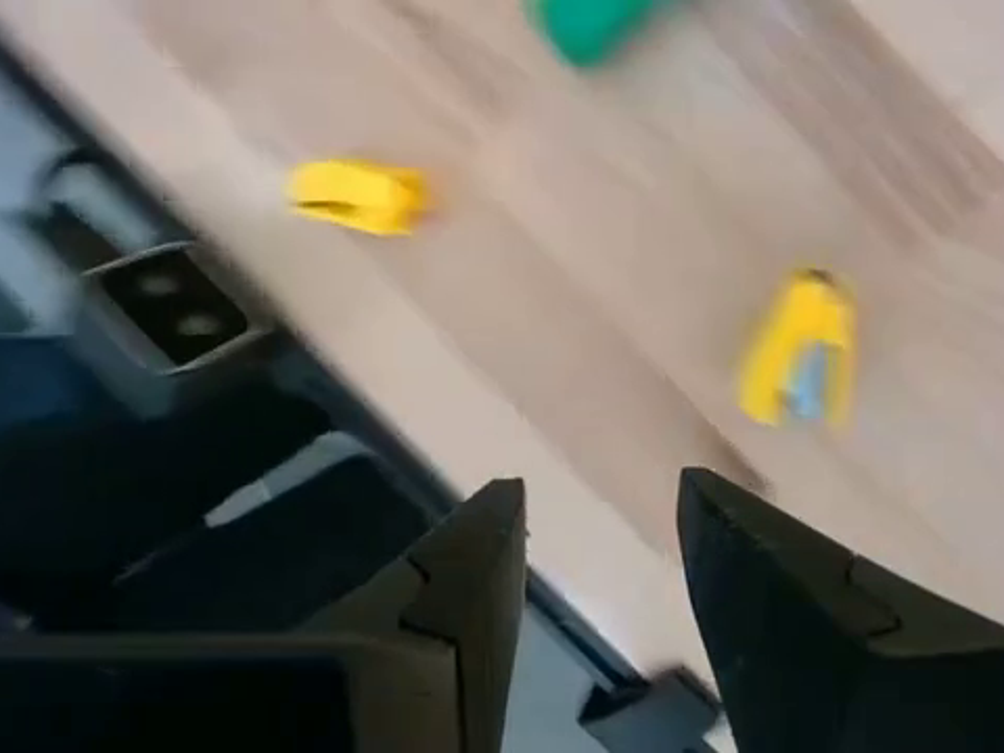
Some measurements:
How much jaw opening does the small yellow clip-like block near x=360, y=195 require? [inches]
0.7 in.
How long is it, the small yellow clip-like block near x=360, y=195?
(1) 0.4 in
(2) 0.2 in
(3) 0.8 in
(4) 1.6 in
4
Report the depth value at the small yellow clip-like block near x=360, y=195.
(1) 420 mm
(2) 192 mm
2
